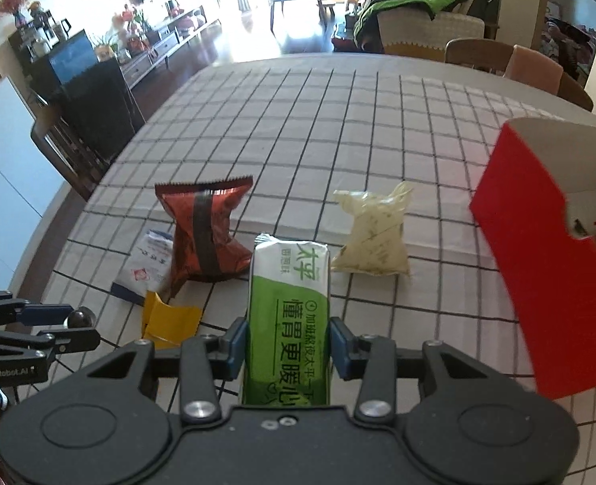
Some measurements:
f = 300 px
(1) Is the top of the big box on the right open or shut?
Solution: The top of the box is open.
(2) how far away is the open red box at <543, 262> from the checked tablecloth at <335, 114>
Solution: roughly 30.6 cm
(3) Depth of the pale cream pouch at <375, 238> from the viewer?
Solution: roughly 21.3 cm
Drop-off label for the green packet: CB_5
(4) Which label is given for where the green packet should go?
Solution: CB_5
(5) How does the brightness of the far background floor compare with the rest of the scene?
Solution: The floor at the back is much brighter, with a washed-out glare.
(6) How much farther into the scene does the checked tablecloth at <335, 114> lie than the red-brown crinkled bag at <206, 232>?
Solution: roughly 14.7 cm
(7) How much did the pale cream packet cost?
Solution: Can't tell from the photo
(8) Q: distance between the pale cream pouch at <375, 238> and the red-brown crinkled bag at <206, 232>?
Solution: roughly 12.8 cm
